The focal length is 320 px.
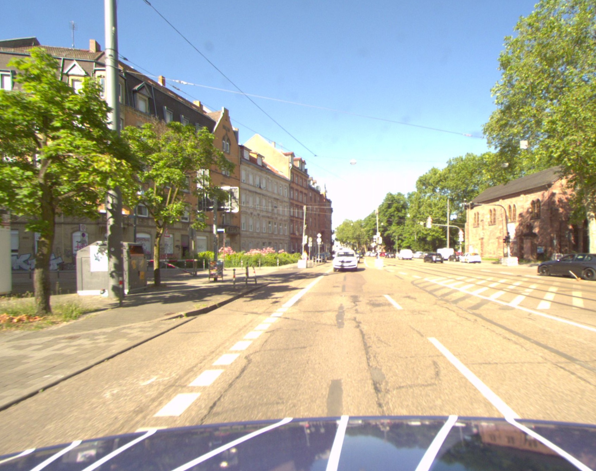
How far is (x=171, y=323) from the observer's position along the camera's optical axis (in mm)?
8130

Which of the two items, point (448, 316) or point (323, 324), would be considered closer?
point (323, 324)

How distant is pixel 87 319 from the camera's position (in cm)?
870

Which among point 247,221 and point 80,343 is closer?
point 80,343

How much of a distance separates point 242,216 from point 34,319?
40.3 m

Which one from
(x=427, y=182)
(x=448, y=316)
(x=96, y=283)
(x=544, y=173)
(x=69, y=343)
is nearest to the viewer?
(x=69, y=343)

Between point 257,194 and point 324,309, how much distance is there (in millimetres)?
43623

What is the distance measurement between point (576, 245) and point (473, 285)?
105 feet

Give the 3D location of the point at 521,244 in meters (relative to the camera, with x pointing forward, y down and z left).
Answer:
(39.09, 1.17, -30.14)

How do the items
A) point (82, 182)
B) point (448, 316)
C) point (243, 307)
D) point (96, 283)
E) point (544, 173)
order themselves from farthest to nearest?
point (544, 173) > point (96, 283) > point (243, 307) > point (82, 182) > point (448, 316)

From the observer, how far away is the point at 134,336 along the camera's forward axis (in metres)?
7.14

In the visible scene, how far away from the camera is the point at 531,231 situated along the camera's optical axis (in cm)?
3477

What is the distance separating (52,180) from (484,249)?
53.8m

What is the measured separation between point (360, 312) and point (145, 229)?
2988 centimetres

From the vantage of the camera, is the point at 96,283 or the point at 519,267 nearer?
the point at 96,283

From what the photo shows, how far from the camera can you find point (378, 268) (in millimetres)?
29840

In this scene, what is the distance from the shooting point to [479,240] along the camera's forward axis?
4863 cm

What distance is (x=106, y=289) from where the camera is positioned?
10.7 meters

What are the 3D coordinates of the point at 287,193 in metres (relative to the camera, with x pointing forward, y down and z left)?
(61.00, -7.63, 1.53)

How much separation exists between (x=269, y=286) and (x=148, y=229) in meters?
22.4

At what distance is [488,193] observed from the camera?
51077 millimetres

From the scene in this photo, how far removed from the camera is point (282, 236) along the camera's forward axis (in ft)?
191

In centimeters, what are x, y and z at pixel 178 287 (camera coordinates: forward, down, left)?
(1516, 237, 517)
